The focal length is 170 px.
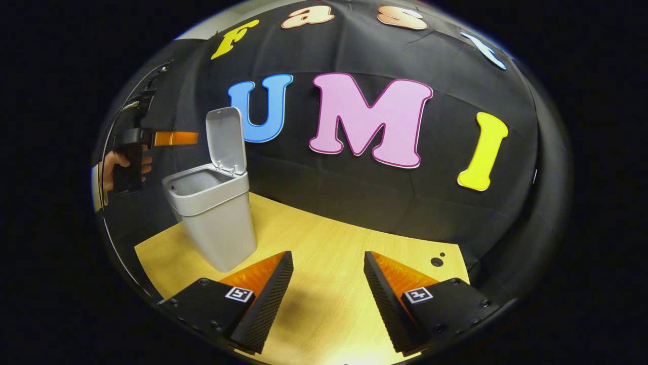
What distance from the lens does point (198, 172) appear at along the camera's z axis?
0.371 m

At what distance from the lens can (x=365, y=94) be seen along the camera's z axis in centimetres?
38.5

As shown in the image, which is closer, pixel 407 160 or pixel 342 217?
pixel 407 160

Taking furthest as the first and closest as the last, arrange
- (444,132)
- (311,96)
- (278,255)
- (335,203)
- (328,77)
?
(335,203) > (311,96) > (328,77) > (444,132) > (278,255)

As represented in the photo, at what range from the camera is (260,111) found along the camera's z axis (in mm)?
521

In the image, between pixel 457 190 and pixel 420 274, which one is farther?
pixel 457 190

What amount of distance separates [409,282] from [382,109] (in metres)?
0.457

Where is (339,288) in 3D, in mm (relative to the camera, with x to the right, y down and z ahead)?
(36, 313, 356)

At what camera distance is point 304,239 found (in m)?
0.546

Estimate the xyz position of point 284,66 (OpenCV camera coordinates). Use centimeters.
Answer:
(-15.1, -48.8, 41.2)

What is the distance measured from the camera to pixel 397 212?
53.8cm

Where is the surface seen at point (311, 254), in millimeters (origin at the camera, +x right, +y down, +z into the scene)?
(-49, 247, 476)

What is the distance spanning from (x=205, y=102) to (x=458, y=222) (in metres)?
1.365

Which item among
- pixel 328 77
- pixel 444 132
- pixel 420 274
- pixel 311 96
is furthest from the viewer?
pixel 311 96

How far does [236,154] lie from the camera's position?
358 mm

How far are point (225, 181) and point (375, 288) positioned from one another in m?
0.461

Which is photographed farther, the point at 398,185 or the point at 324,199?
the point at 324,199

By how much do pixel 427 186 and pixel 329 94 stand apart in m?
0.450

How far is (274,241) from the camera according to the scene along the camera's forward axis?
0.514 metres

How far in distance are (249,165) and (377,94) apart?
621 mm

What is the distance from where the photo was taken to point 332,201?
624 millimetres

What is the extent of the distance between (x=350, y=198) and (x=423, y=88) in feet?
1.614

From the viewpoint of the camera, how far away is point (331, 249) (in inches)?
19.98
